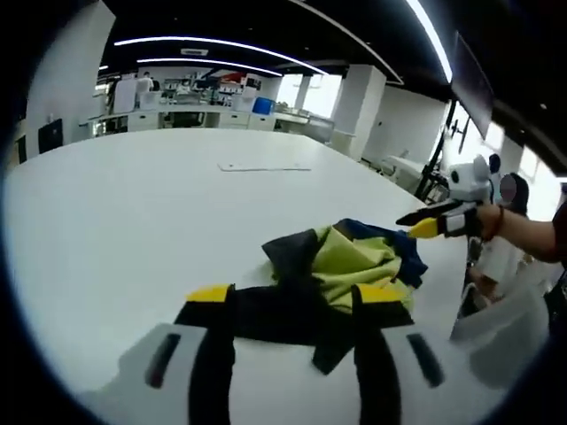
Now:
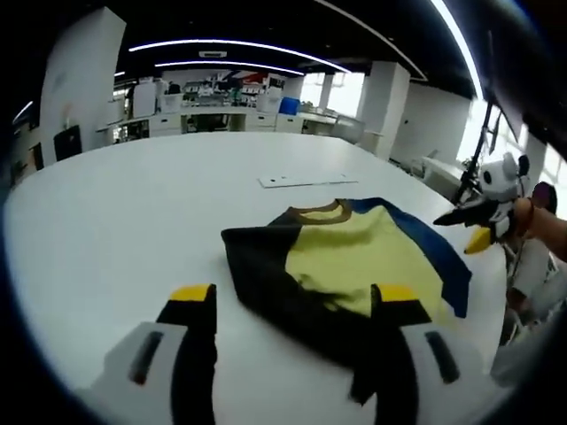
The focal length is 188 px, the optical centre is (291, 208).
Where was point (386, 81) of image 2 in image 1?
[362, 84]
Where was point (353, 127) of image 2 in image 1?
[324, 127]
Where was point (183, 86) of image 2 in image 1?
[162, 83]
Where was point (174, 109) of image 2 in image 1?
[152, 106]
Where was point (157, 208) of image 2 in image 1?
[135, 184]
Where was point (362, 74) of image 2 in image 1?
[339, 77]
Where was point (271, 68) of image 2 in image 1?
[250, 68]
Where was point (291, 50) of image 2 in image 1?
[270, 51]
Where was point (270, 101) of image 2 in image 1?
[244, 100]
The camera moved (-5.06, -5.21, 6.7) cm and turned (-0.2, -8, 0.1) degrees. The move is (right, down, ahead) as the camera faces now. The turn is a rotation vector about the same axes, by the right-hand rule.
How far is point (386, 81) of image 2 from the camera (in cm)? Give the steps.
In image 1: (362, 84)
Lens distortion: too large to triangulate
Estimated depth: about 326.8 cm
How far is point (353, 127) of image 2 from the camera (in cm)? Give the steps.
In image 1: (324, 127)
Lens distortion: too large to triangulate
Estimated depth: about 254.3 cm
